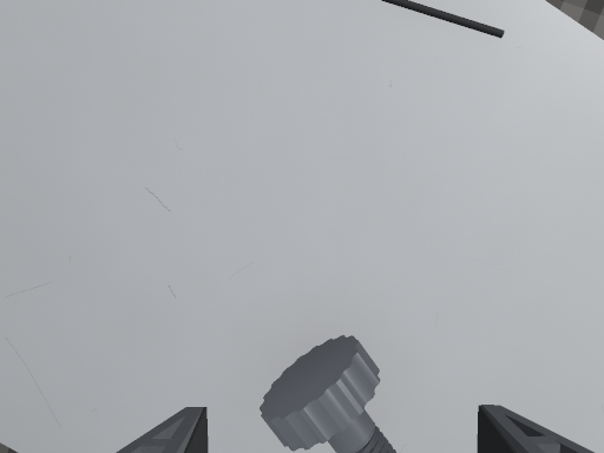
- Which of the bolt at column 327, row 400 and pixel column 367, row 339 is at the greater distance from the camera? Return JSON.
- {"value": "pixel column 367, row 339"}
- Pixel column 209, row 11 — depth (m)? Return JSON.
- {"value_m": 0.200}
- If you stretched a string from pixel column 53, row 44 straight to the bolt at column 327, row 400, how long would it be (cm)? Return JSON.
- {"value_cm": 17.7}
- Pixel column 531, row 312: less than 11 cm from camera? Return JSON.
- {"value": false}
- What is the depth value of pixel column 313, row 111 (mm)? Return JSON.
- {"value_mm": 205}
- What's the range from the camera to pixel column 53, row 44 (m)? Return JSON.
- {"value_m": 0.203}
